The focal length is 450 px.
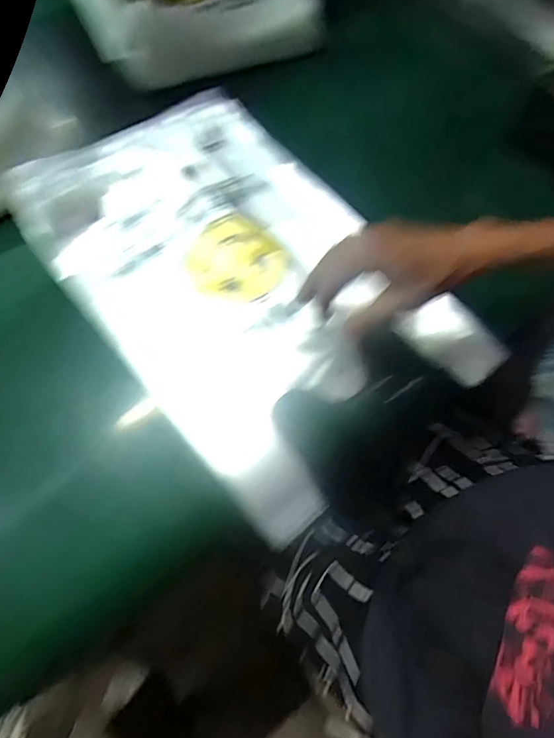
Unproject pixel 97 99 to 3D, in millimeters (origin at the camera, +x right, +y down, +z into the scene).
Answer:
(-242, -363, 602)

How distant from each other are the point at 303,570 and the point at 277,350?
241 mm

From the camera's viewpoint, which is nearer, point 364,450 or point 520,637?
point 520,637

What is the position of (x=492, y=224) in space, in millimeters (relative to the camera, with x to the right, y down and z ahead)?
(172, -116, 355)

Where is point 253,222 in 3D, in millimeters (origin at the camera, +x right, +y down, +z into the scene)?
(-27, -168, 509)

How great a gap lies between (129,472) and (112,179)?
1.128 feet

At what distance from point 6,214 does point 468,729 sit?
61.9 centimetres

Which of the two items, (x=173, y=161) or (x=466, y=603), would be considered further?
(x=173, y=161)

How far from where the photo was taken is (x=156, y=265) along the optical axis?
507 mm

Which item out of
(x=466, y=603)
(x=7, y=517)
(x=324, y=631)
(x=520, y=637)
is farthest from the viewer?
(x=7, y=517)

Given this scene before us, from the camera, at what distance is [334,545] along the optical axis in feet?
1.631

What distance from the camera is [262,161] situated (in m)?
0.556

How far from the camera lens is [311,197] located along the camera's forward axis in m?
0.559

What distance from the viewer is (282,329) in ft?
1.539

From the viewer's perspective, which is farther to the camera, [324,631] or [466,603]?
[324,631]

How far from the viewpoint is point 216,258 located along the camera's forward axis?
1.666ft

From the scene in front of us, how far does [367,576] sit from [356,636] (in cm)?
5.8

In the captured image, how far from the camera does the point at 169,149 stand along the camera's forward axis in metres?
0.530

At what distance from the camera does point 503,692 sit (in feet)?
0.761

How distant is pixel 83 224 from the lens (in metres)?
0.506

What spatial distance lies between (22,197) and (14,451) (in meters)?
0.285

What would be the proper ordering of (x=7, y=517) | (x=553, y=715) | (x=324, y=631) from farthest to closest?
(x=7, y=517) > (x=324, y=631) > (x=553, y=715)

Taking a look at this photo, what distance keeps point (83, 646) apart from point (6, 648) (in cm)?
7.2
